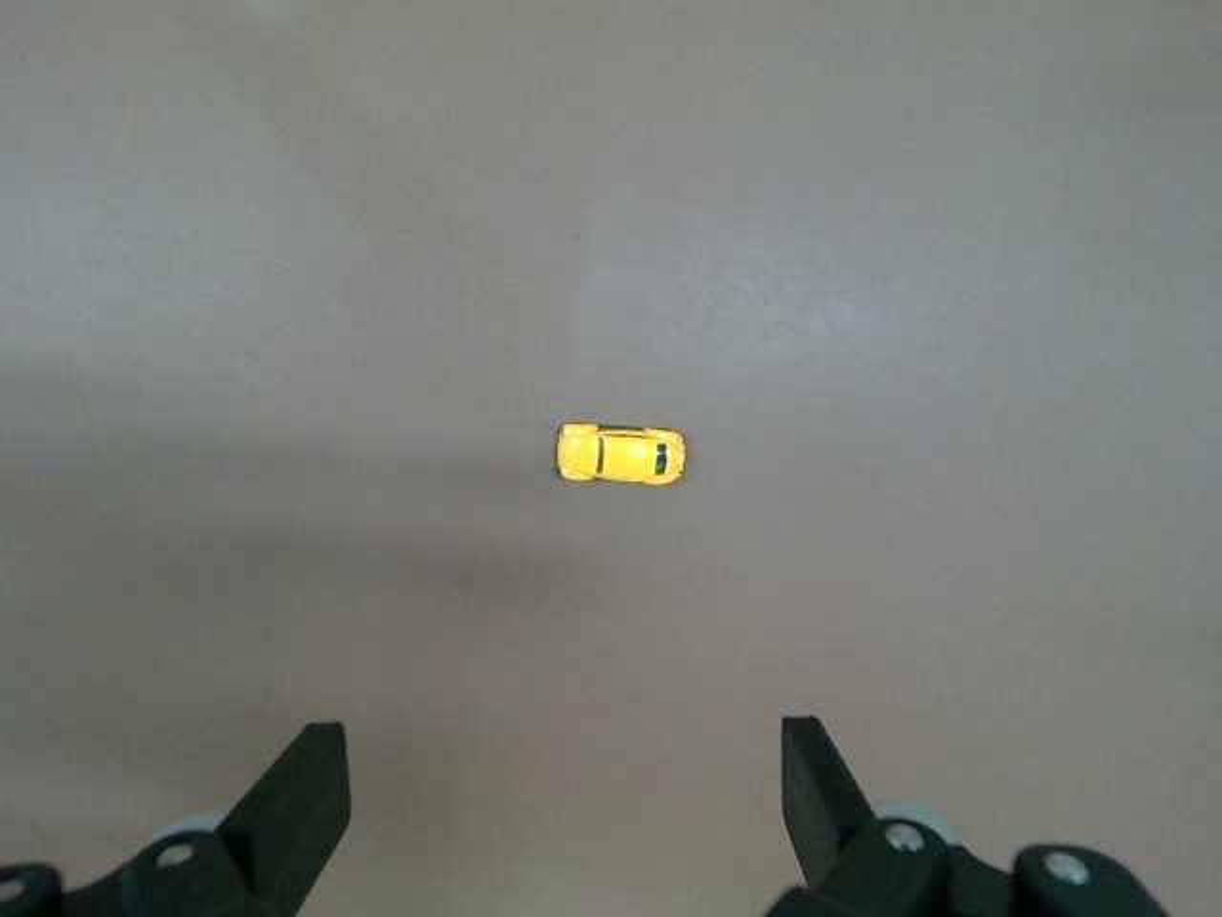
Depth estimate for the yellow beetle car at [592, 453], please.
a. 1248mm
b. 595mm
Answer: b
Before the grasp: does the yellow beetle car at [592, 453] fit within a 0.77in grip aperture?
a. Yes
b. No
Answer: b
